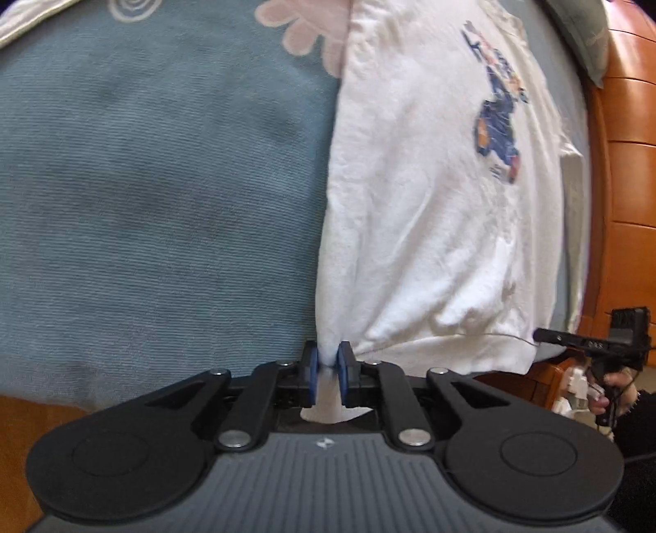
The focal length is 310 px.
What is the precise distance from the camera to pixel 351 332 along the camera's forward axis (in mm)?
171

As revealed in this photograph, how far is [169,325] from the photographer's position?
0.13 metres

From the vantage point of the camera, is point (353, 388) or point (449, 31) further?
point (449, 31)

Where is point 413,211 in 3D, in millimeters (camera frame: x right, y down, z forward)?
(57, -42, 190)

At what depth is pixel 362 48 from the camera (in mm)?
152

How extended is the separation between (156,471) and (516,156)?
384 mm

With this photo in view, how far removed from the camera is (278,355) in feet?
0.52

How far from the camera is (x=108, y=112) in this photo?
0.09 metres

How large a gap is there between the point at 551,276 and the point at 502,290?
0.613ft

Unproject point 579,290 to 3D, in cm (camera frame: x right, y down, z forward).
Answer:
(54.0, 3.1, 48.1)

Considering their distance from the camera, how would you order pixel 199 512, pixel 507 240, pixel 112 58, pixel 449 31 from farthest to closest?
1. pixel 507 240
2. pixel 449 31
3. pixel 112 58
4. pixel 199 512

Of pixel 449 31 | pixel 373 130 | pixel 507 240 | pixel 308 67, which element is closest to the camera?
pixel 308 67

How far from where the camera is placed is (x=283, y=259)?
0.15 meters

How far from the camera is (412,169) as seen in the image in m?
0.19

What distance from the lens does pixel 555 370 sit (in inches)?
20.13

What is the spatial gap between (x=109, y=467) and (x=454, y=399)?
0.283ft

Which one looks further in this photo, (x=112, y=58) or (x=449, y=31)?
(x=449, y=31)

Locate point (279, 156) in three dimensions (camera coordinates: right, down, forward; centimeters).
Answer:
(-2.3, -5.9, 14.3)

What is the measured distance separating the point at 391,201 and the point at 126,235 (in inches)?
5.78

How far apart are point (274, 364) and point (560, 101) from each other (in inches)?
28.80

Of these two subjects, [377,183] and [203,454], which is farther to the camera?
[377,183]

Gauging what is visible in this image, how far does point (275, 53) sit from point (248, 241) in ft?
0.34

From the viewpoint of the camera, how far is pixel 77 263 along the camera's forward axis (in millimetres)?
100
